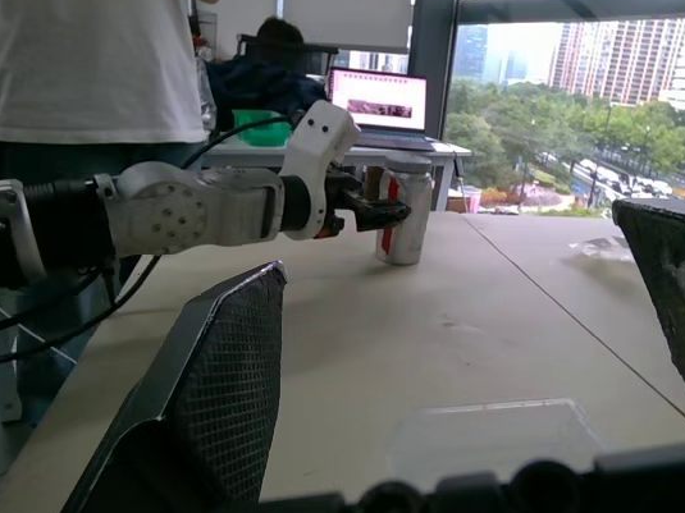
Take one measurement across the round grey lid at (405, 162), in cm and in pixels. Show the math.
Actual size ≈ 4.6 cm
Endpoints: (385, 160), (430, 165)
Apparent size = √((430 - 385)² + (165 - 160)²) = 45 px
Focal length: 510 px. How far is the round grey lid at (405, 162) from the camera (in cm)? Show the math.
Distance from the camera = focal length × actual size / apparent size = 510 × 4.6 / 45 = 52.1 cm
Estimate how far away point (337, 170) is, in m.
0.445
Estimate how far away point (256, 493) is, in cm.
7.3
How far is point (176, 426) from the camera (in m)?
0.061
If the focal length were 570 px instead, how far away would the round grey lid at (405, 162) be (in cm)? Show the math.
Distance from the camera = focal length × actual size / apparent size = 570 × 4.6 / 45 = 58.3 cm
